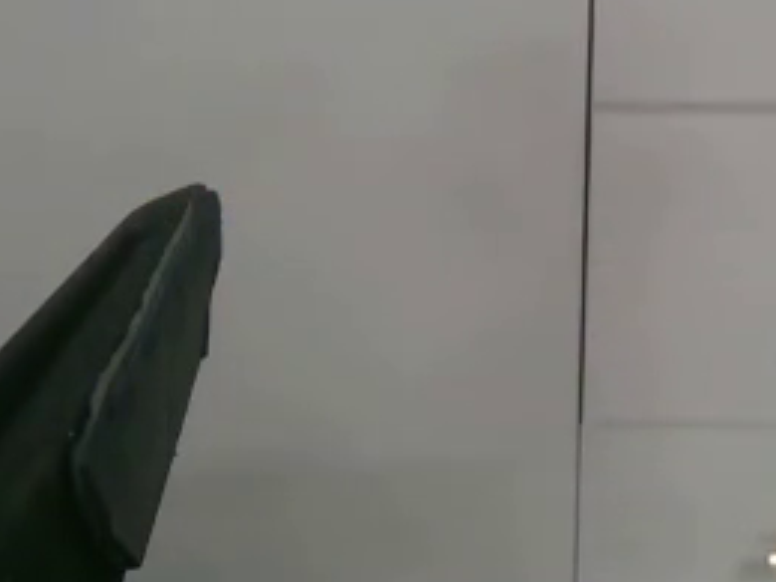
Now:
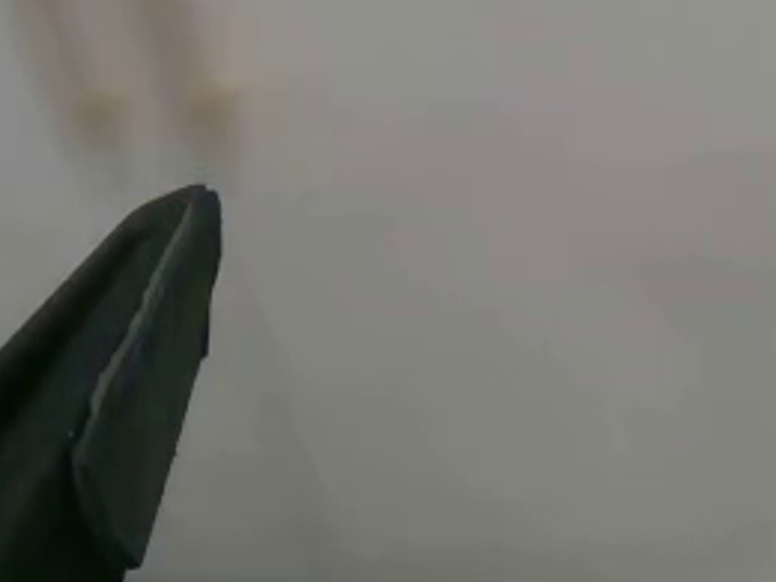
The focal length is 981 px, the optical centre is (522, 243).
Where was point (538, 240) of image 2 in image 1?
[265, 219]
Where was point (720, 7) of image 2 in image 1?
out of view
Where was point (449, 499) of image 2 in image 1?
[182, 487]
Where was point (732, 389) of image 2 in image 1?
[487, 379]
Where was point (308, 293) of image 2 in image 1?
out of view
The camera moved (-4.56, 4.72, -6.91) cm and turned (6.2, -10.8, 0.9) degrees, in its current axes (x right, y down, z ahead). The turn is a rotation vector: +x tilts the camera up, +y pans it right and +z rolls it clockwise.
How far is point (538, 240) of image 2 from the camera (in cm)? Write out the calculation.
Same point in image 1: (265, 219)
Lens distortion: small
Without the rotation = (265, 219) rotated by (-6.2, 10.8, -0.9) degrees = (456, 327)
Shift in y = 327 − 240 = 87 px
Pixels from centre = 327 − 243 = 84 px
Depth = (focal length × move down − pixels from centre × move ahead) ÷ shift = (981 × 4.72 − 84 × (-6.91)) ÷ 87 = (4630.32 − (-580.44)) ÷ 87 = 5210.76 ÷ 87 = 59.9 cm
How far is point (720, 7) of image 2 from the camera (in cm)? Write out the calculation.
Same point in image 1: out of view, so can't triangulate
Depth by eye ≈ 49.2 cm
